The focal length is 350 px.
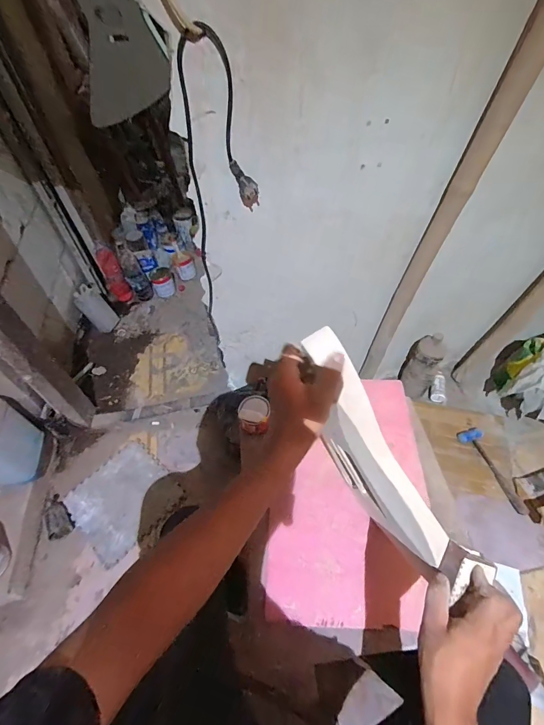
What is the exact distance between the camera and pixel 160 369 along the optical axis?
1485mm

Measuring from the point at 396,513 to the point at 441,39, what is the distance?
769 millimetres

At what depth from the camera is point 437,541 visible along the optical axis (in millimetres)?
435

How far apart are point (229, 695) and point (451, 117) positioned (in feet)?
3.61

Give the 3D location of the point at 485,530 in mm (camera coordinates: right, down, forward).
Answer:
(664, 524, 1054)

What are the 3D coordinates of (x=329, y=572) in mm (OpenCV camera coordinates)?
(109, 395, 640)

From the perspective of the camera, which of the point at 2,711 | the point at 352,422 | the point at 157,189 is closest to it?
the point at 2,711

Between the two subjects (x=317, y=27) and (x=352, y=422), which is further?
(x=317, y=27)

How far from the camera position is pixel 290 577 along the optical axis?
0.64m

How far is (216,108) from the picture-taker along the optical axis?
60.5 centimetres

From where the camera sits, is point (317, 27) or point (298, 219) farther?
point (298, 219)

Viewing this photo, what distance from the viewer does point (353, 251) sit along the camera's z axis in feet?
2.94

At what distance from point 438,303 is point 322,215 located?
1.721 ft

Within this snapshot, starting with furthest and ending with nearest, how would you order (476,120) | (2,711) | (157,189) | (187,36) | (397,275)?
(157,189) → (397,275) → (476,120) → (187,36) → (2,711)

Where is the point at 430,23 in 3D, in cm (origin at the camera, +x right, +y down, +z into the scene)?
(25.7, -55.0, 57.0)

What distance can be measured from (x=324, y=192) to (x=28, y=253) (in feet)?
3.52

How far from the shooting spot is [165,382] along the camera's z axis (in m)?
1.44

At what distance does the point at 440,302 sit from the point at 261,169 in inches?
27.90

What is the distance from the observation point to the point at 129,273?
1.64 meters

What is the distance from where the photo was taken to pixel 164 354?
5.034ft

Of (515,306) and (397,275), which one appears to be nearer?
(397,275)

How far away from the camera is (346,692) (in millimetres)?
824

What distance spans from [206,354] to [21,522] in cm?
83.8
